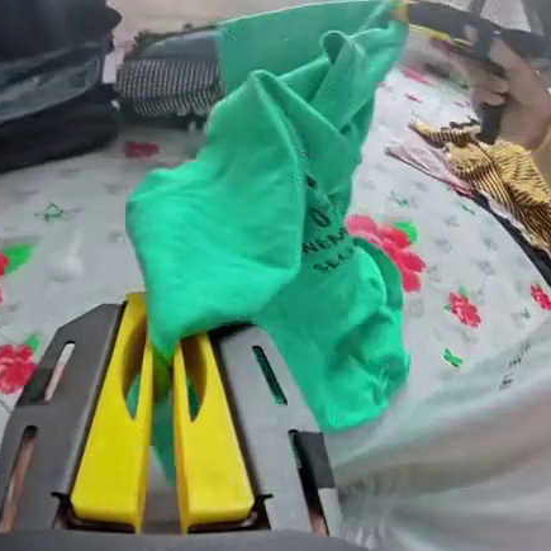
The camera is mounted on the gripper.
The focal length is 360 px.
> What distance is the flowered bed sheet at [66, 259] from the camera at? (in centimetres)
50.6 centimeters
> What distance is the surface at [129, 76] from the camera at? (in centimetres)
68.9 centimeters
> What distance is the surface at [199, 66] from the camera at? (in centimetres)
70.2 centimeters
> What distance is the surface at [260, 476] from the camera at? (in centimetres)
6.6 centimeters
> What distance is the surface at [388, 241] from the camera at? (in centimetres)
72.8 centimeters
